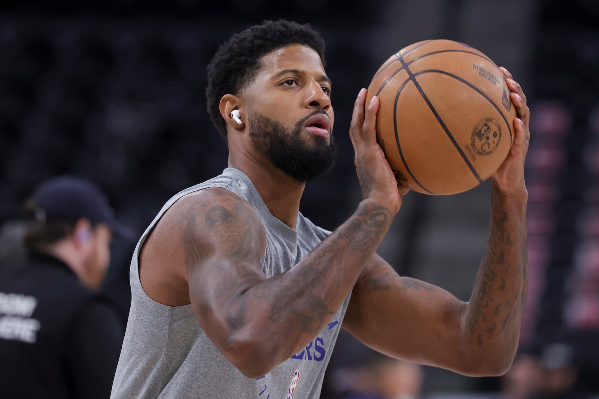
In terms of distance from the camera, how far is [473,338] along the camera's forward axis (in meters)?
5.21

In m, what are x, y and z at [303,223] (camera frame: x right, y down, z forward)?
(0.01, 0.10, 5.68)

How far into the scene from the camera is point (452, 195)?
17.3m

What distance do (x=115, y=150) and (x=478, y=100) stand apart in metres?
14.5

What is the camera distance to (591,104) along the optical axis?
18953 millimetres

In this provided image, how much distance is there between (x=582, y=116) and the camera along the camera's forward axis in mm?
19016

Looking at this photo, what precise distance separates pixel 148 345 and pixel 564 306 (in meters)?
13.1

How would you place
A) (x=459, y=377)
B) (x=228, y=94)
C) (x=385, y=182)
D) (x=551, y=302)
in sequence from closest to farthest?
1. (x=385, y=182)
2. (x=228, y=94)
3. (x=459, y=377)
4. (x=551, y=302)

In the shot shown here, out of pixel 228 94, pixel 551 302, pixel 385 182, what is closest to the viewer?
pixel 385 182

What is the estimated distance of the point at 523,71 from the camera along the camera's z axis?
1792 centimetres

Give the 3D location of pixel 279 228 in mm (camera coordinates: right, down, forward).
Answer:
(-75, 106, 5094)

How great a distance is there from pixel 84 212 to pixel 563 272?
36.4 feet

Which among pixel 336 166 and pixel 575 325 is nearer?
pixel 575 325

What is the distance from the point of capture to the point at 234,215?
4.12 m

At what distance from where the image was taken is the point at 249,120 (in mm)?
5172

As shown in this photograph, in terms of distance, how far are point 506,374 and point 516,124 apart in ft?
29.7

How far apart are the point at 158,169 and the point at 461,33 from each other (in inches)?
178

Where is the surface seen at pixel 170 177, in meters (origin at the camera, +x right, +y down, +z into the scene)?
(-1.73, -0.30, 18.73)

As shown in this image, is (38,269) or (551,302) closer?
(38,269)

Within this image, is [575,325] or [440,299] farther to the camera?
[575,325]

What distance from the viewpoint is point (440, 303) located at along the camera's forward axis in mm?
5453

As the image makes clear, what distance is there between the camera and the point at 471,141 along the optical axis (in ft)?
14.9

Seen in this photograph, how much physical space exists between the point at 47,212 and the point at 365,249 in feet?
12.6
